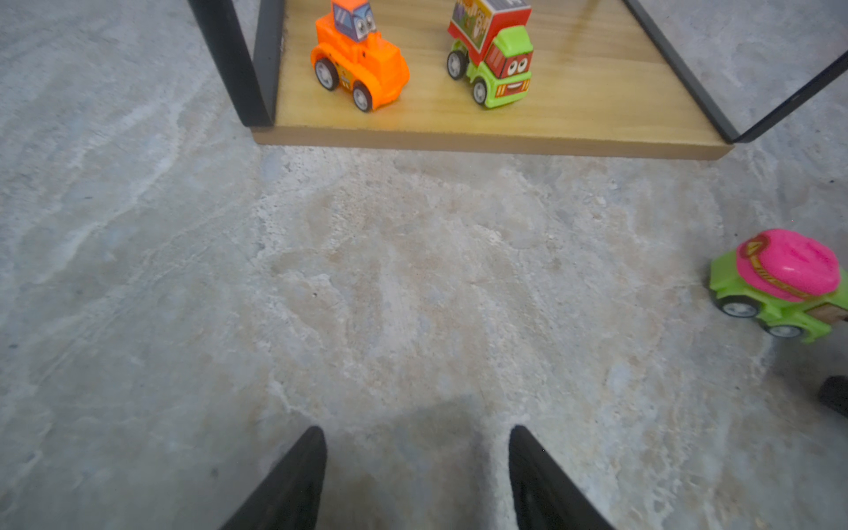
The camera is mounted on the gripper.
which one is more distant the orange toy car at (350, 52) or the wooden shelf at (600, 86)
The wooden shelf

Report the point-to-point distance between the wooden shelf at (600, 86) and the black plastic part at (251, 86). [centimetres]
20.8 cm

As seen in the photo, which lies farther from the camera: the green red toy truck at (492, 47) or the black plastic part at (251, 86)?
The green red toy truck

